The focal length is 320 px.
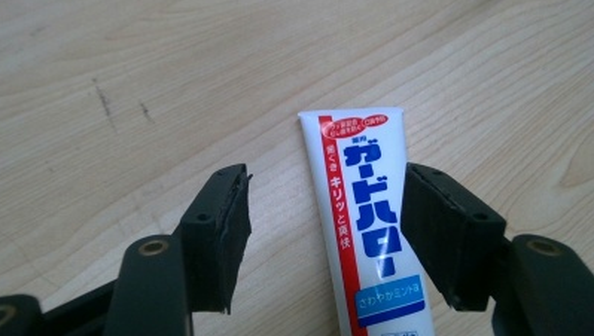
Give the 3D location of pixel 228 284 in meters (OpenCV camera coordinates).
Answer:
(-0.017, 0.028, 0.077)

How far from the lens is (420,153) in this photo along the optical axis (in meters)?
0.191

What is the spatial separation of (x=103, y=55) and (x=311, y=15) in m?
0.140

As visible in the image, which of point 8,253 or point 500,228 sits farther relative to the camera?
point 8,253

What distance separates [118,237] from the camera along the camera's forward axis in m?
0.175

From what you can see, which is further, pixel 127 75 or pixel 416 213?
pixel 127 75

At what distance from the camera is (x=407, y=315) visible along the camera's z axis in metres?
0.133

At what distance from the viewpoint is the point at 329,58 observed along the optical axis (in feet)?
0.686

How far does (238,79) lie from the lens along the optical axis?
0.203 metres

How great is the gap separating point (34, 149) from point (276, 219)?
151mm

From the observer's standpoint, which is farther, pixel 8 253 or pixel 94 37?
pixel 94 37

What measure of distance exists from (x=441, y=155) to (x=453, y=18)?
0.328 feet

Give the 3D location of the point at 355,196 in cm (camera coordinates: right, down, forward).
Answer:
(2.8, 1.4, 15.7)

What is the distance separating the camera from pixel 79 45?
211 mm

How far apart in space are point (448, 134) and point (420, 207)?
121 mm

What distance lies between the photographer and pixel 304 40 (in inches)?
8.38

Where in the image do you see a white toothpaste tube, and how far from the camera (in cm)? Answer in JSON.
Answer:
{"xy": [365, 229], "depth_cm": 14.9}

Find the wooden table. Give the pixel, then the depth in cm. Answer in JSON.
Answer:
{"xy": [163, 73], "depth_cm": 20.4}

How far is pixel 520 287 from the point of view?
0.199ft
